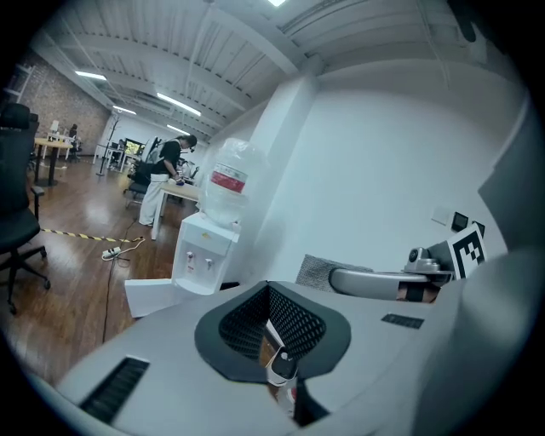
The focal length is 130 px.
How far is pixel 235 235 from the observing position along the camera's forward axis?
649 millimetres

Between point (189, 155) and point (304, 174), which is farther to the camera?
point (189, 155)

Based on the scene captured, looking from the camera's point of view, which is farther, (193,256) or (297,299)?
(193,256)

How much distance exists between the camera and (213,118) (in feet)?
10.005

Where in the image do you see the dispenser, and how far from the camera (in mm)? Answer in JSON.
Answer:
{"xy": [202, 255], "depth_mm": 587}

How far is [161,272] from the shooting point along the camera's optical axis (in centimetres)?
97.7

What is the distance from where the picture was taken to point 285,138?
1.036 metres

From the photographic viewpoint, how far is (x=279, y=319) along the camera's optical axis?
0.268ft

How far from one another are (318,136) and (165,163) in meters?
1.801

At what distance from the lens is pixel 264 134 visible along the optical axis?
3.695ft

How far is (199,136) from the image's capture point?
4.161 m

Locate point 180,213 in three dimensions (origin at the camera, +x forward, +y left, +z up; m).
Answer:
(2.563, 2.032, 0.047)

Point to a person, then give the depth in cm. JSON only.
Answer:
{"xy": [166, 169], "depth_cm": 137.6}

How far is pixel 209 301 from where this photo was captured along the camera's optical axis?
7.2 cm

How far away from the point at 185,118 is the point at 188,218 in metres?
5.221

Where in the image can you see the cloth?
(320, 271)

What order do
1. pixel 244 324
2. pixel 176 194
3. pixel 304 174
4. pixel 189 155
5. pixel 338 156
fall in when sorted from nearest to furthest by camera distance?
1. pixel 244 324
2. pixel 338 156
3. pixel 304 174
4. pixel 176 194
5. pixel 189 155

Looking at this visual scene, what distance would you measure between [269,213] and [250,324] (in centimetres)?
110.3

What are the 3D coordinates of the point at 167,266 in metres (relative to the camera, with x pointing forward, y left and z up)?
(1.084, 1.090, -0.544)

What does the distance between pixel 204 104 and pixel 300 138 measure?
3.487 metres
